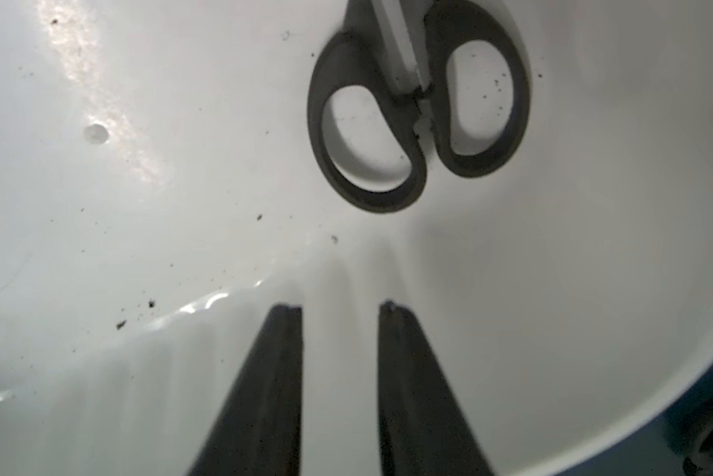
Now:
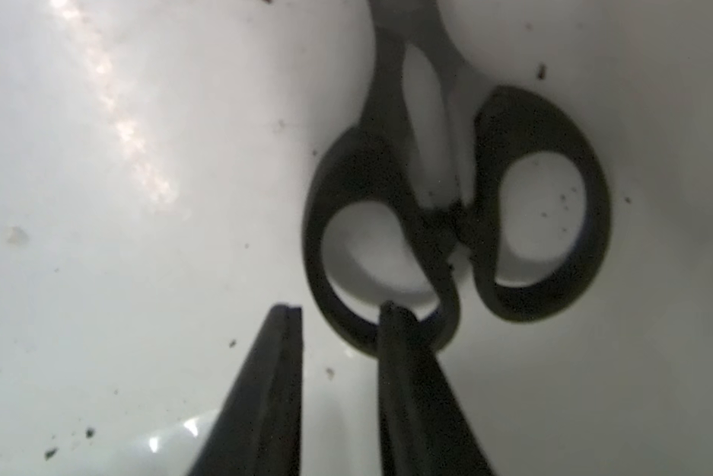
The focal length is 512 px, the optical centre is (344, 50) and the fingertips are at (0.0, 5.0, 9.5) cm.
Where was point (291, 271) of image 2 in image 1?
[302, 151]
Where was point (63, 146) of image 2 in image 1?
[129, 63]
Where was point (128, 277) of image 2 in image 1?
[179, 166]
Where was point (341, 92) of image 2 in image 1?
[328, 6]
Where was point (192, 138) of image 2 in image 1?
[223, 50]
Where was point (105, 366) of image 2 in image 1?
[163, 243]
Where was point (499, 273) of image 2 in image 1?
[454, 144]
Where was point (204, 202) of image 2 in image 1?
[234, 99]
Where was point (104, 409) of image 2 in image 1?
[162, 281]
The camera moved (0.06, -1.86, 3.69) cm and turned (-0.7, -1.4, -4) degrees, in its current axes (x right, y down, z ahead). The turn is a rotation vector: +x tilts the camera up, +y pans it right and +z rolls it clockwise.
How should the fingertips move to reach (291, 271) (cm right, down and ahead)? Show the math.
In image 1: (302, 151)
Lens distortion: small
Corrected for the turn = (302, 151) rotated by (0.7, 1.4, 4) degrees = (308, 142)
Parallax in y = 142 - 271 = -129 px
Pixels from centre = 142 - 50 = 92 px
Depth = (focal length * move down - pixels from centre * move ahead) / parallax = (512 * (-1.86) - 92 * 3.69) / (-129) = (-952.32 - 339.48) / (-129) = -1291.8 / (-129) = 10.0 cm
Right of the camera: about -1.0 cm
Down from the camera: about 4.1 cm
From the fingertips = (right, down, depth) - fingertips = (-1.0, 4.1, 10.0) - (0.0, 5.0, 9.5) = (-1.0, -0.9, 0.5) cm
If I closed now, would that point be between the fingertips? maybe
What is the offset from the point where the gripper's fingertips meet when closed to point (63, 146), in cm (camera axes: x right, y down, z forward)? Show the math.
In image 1: (129, 63)
Lens distortion: small
Corrected for the turn = (129, 63) rotated by (0.7, 1.4, 4) degrees = (143, 42)
Parallax in y = 42 - 146 = -104 px
Pixels from centre = 42 - 50 = -8 px
Depth = (focal length * move down - pixels from centre * move ahead) / parallax = (512 * (-1.86) - (-8) * 3.69) / (-104) = (-952.32 - (-29.52)) / (-104) = -922.8 / (-104) = 8.9 cm
Right of the camera = (x - centre x) * depth / focal length = (63 - 344) * 8.9 / 512 = -4.9 cm
Down from the camera = (y - centre y) * depth / focal length = (146 - 50) * 8.9 / 512 = 1.7 cm
From the fingertips = (right, down, depth) - fingertips = (-4.9, 1.7, 8.9) - (0.0, 5.0, 9.5) = (-4.9, -3.3, -0.6) cm
If I closed now, would that point be between the fingertips? no
